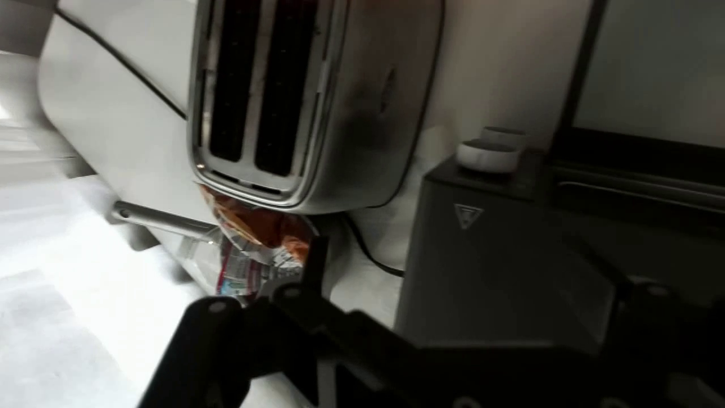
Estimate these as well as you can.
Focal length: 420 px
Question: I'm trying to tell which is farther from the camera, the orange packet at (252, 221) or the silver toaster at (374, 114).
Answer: My answer is the orange packet.

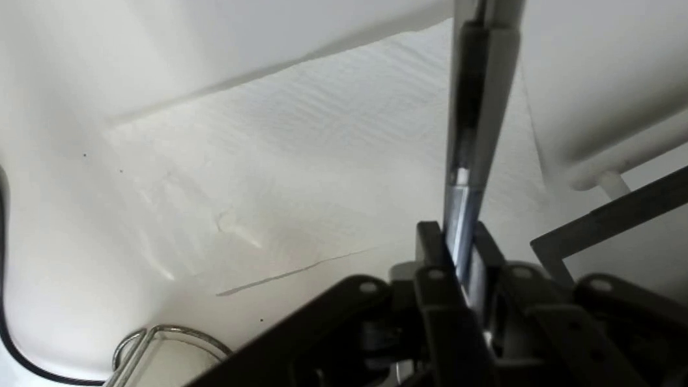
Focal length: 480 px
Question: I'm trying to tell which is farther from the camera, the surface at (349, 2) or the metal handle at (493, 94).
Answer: My answer is the surface at (349, 2).

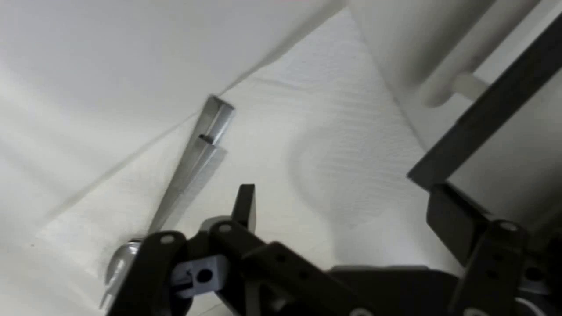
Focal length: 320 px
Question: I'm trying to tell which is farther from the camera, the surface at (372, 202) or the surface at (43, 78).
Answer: My answer is the surface at (372, 202).

